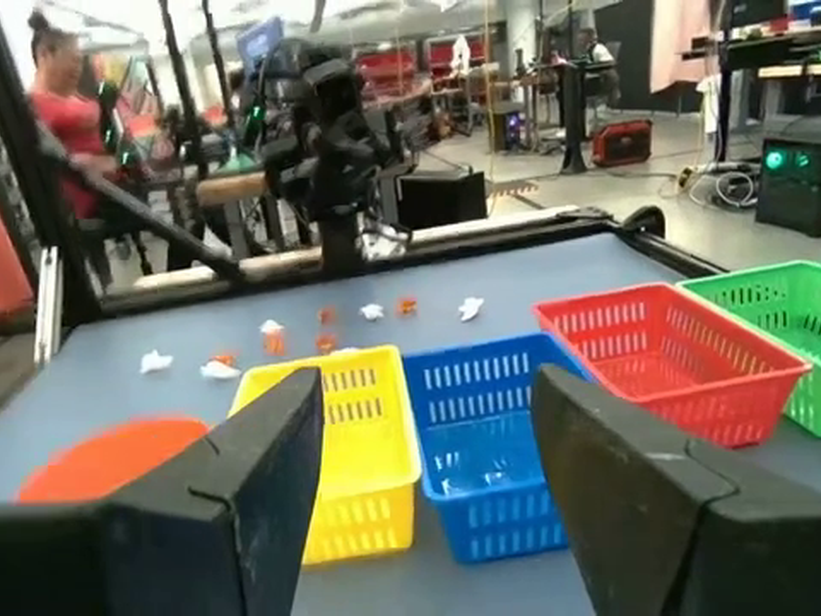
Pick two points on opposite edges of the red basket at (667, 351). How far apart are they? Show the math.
Actual span ≈ 16.1 cm
Edges: (565, 299), (781, 410)
Apparent span = sqrt((781 - 565)^2 + (410 - 299)^2) = 243 px
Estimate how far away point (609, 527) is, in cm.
7.9
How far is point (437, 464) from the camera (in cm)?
36.1
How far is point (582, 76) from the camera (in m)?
4.11
